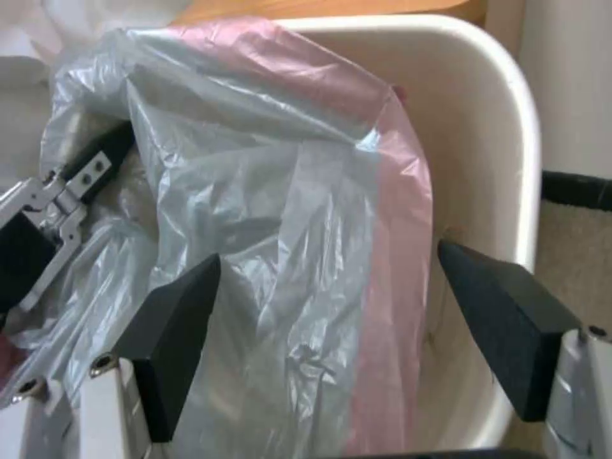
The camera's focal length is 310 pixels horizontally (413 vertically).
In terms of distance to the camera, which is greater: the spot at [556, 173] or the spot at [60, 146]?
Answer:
The spot at [556, 173] is more distant.
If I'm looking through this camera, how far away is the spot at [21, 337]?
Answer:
It's 180 millimeters away.
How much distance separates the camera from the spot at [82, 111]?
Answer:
About 208 millimeters.
